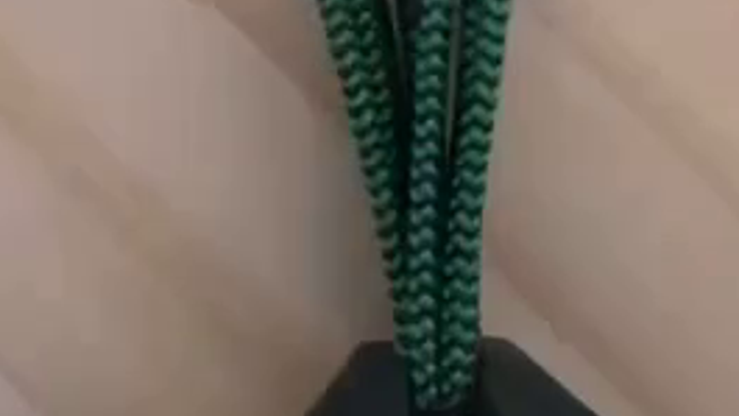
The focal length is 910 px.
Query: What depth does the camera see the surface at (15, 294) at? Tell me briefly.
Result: The surface at (15, 294) has a depth from the camera of 0.100 metres.
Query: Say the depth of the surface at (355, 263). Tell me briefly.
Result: The surface at (355, 263) is at a depth of 0.107 metres.
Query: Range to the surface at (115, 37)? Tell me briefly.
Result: From where the picture was taken, the surface at (115, 37) is about 0.106 metres away.
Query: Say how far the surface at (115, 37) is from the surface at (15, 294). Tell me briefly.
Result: Measured point to point, the surface at (115, 37) and the surface at (15, 294) are 0.032 metres apart.
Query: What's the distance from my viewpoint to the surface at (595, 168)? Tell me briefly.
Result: The surface at (595, 168) lies at roughly 0.114 metres from the camera.
